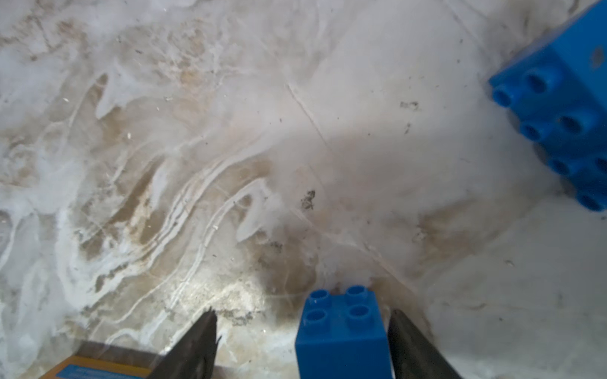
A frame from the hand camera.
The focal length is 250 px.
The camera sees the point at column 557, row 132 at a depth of 8.8 cm.
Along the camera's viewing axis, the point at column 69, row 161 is 13.1 cm out.
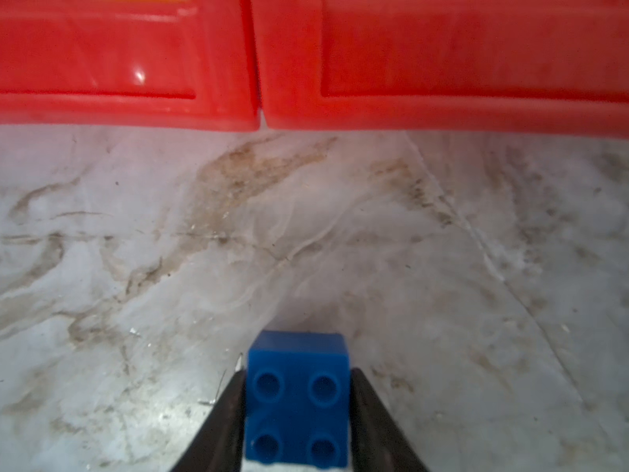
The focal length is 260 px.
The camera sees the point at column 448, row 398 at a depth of 9.9 cm.
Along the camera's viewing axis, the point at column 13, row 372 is 9.9 cm out.
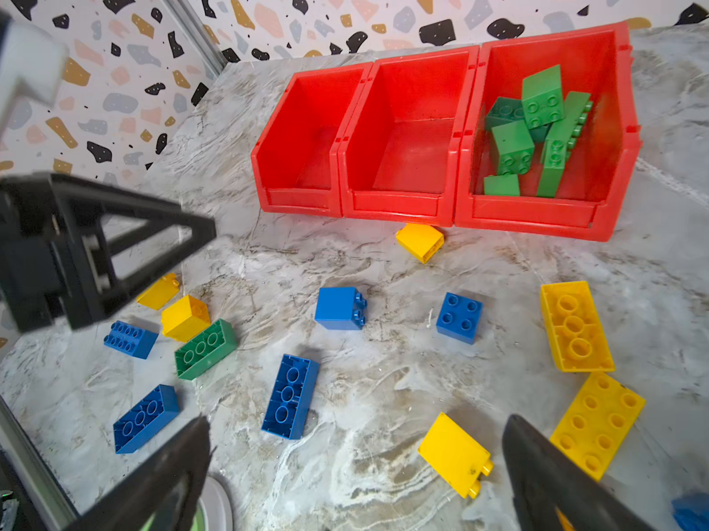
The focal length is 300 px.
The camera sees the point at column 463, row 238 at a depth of 30.5 cm.
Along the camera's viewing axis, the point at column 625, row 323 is 22.9 cm out.
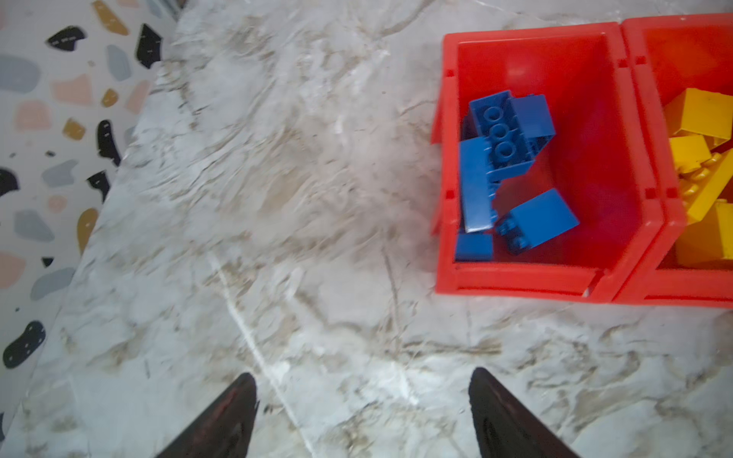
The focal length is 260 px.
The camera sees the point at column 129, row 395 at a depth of 24.1 cm.
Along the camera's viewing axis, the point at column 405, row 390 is 21.2 cm out.
